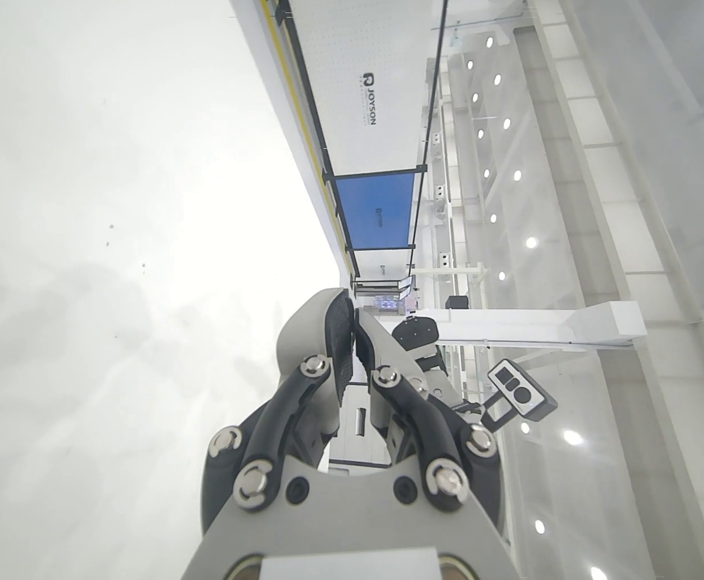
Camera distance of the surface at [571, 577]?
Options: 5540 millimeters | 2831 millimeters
2831 millimeters
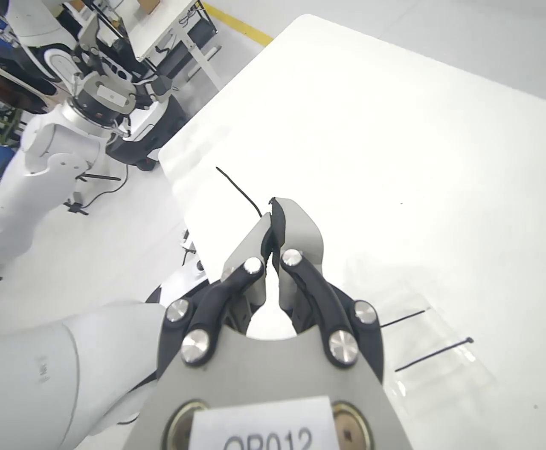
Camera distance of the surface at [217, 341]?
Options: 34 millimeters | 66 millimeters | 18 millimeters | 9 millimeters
66 millimeters
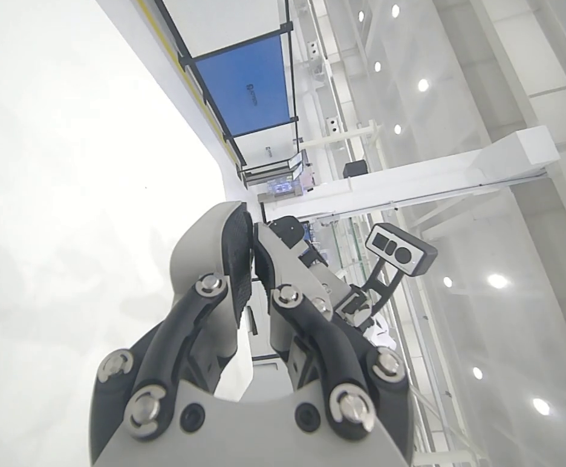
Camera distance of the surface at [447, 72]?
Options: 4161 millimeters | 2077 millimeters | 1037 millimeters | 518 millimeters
4161 millimeters
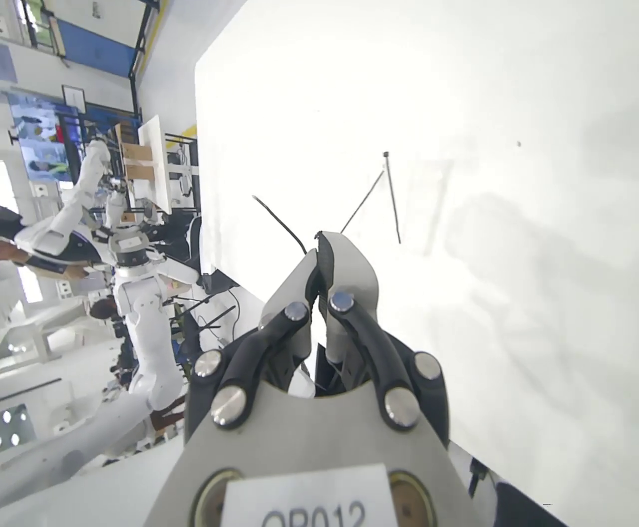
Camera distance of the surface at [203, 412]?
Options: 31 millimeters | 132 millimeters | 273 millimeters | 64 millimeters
64 millimeters
